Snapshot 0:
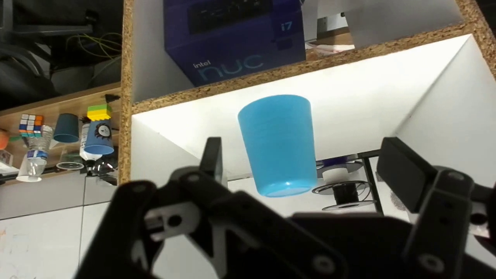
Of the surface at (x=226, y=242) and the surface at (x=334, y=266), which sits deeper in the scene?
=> the surface at (x=226, y=242)
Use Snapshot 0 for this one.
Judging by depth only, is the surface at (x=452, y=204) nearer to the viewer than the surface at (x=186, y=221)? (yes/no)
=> yes
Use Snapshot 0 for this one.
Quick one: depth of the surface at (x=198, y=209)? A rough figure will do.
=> 4 inches
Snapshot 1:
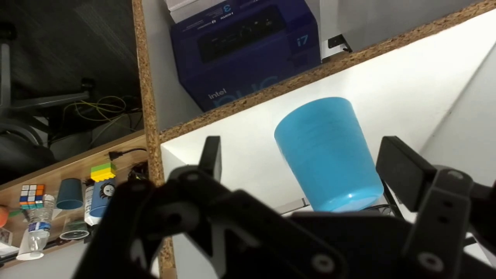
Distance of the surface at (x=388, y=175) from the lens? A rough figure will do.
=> 6 inches
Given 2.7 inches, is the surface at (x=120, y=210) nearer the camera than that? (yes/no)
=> no
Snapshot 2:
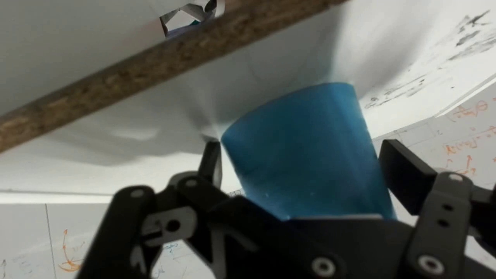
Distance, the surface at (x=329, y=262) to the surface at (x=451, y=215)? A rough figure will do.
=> 2 inches
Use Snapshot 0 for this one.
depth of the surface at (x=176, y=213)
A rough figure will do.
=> 4 inches
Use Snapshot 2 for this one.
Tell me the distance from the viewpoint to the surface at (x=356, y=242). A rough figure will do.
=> 3 inches
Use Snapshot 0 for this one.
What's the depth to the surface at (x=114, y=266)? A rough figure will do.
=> 3 inches
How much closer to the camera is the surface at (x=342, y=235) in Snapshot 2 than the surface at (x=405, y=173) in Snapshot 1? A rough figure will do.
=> 2 inches
